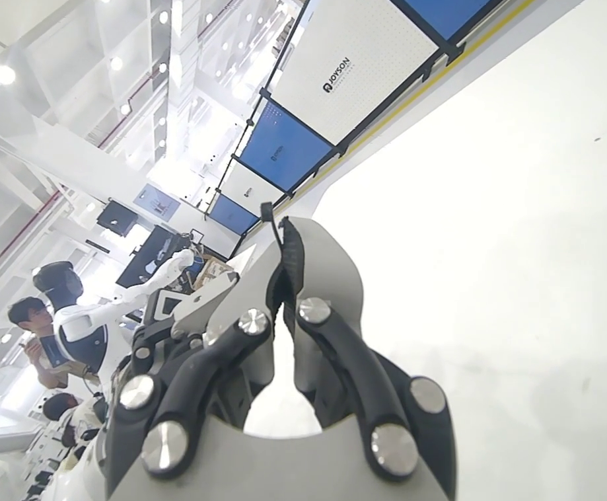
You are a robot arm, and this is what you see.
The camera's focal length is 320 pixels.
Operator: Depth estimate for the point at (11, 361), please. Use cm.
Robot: 540.7
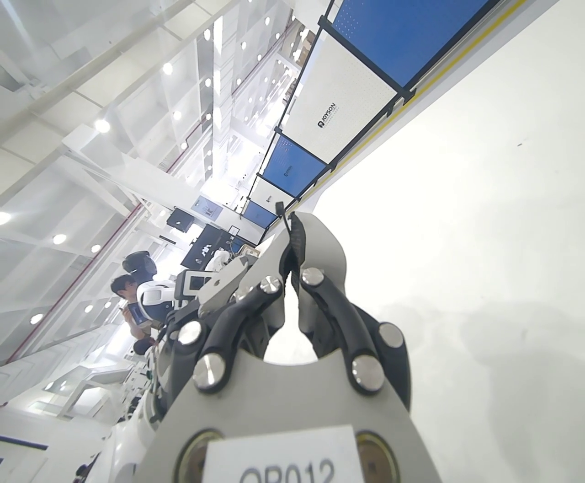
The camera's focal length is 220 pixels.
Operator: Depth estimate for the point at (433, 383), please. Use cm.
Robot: 16.5
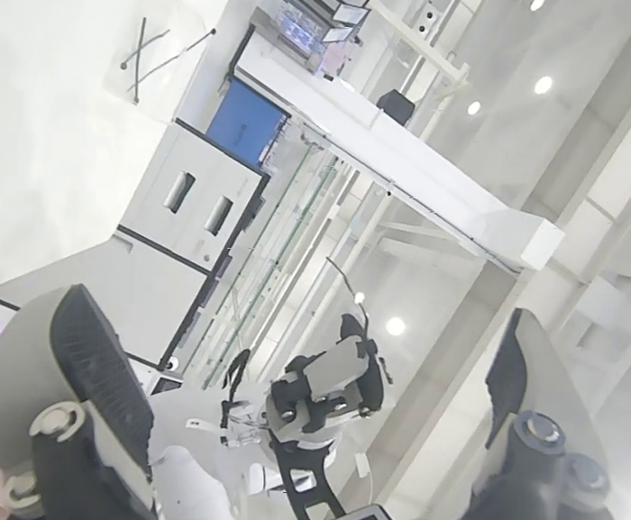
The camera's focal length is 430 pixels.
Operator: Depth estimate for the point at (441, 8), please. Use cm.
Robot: 462.1
